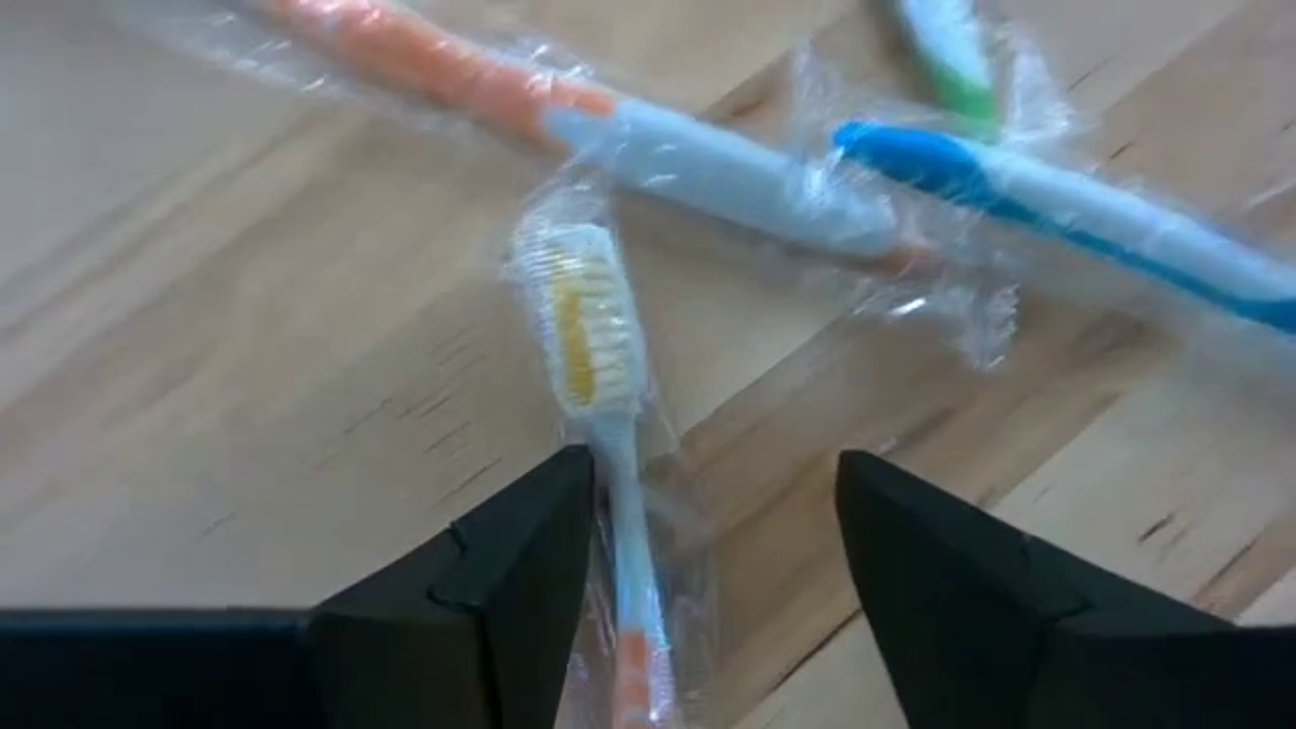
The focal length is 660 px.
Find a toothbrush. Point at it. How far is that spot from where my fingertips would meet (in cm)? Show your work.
Where the fingertips would meet: at (713, 485), depth ≈ 11.0 cm
Toothbrush: at (993, 181), depth ≈ 11.0 cm
Ahead = object depth - fingertip depth = 11.0 - 11.0 = 0.0 cm
Right of the fingertips ≈ 4.8 cm
Down from the fingertips ≈ -5.1 cm
Straight-line distance = √(ahead² + right² + down²) = √(0.0² + 4.8² + (-5.1)²) = 7.0 cm
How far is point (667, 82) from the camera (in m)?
0.12
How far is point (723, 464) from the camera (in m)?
0.11
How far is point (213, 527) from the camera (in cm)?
10.3
